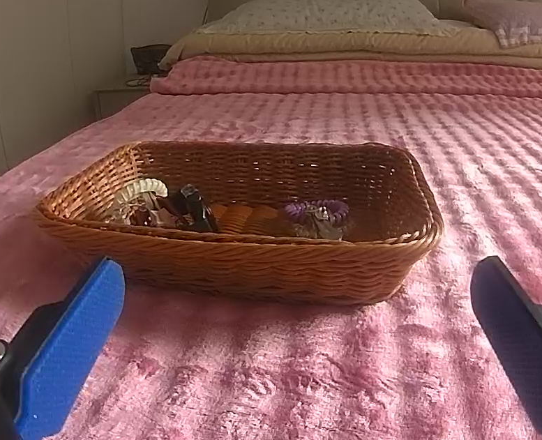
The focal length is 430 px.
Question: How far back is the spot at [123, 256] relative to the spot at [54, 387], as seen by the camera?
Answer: 8.1 in

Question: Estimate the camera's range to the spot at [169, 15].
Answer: 72.6 in

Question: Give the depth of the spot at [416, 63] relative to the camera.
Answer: 41.7 in

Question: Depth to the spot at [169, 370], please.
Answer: 9.5 in

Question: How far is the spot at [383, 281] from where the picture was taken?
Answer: 10.4 in

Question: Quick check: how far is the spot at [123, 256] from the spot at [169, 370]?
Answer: 3.4 in

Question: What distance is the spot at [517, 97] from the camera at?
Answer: 34.2 in

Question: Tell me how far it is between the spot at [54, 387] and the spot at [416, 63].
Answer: 45.9 in

